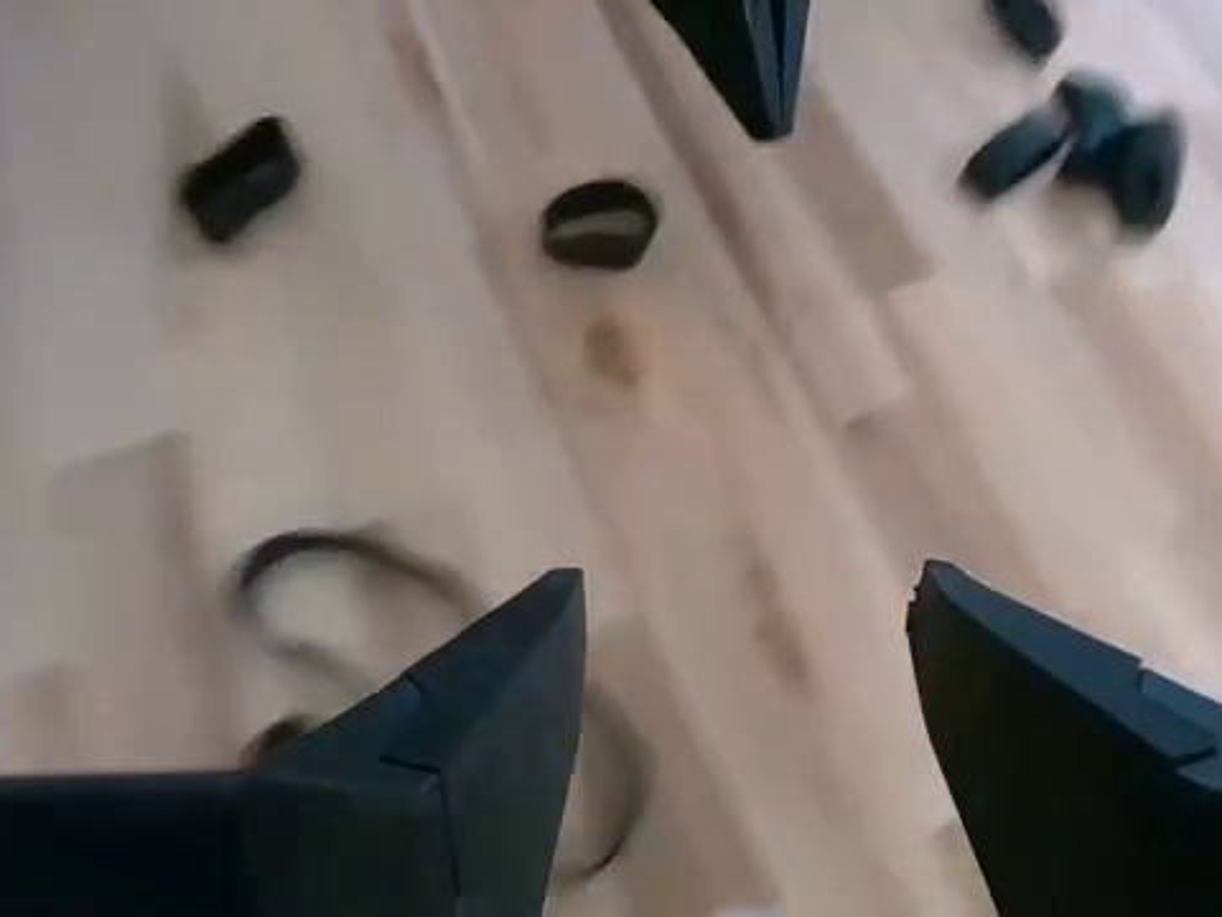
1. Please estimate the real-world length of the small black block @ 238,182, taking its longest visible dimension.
4.8 cm
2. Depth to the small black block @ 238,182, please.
32.1 cm
